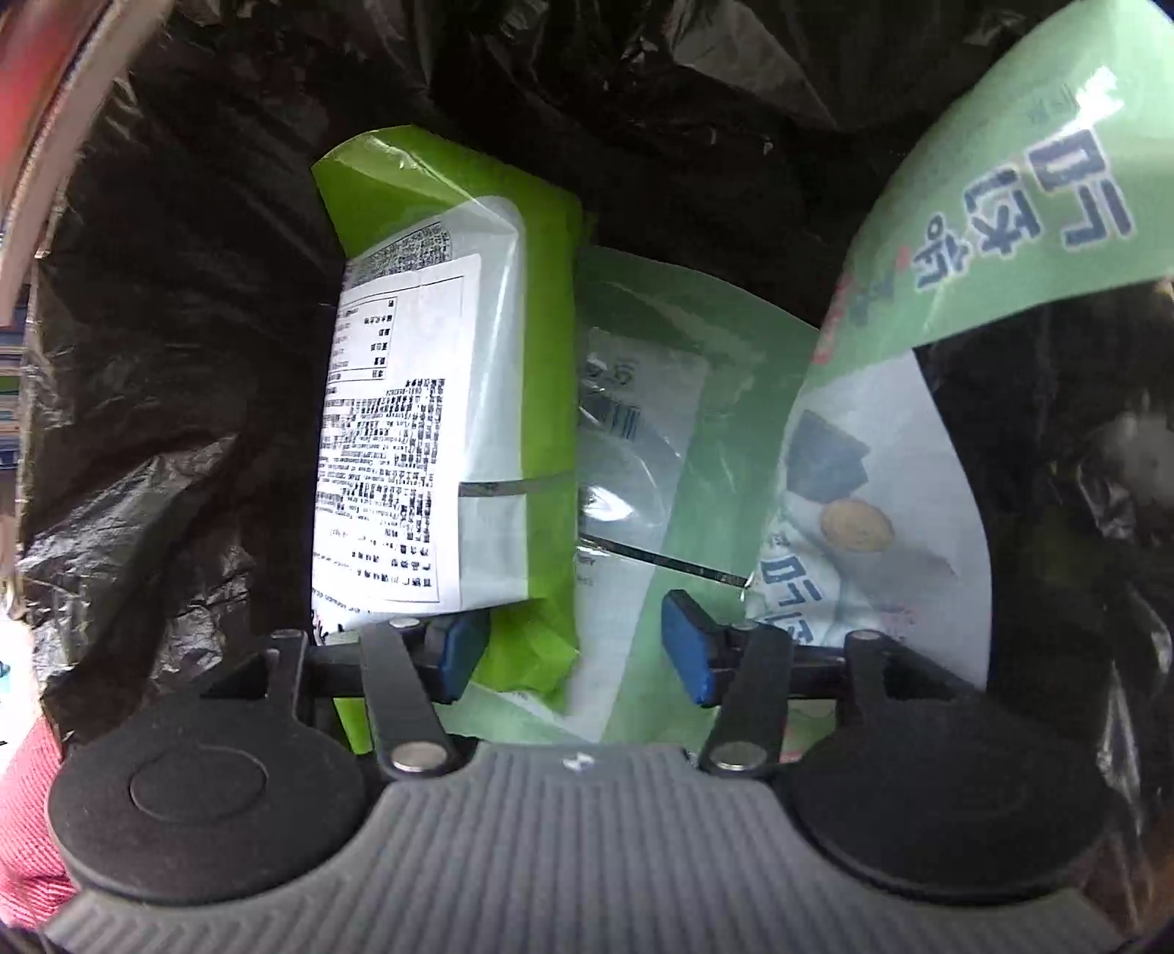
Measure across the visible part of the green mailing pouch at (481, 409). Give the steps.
Actual span ≈ 6.1 cm
Edge pixels: (323, 408), (576, 411)
Span in the image = √((576 - 323)² + (411 - 408)²) = 253 px
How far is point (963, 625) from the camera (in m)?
0.075
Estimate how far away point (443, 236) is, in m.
0.111
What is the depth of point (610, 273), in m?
0.155
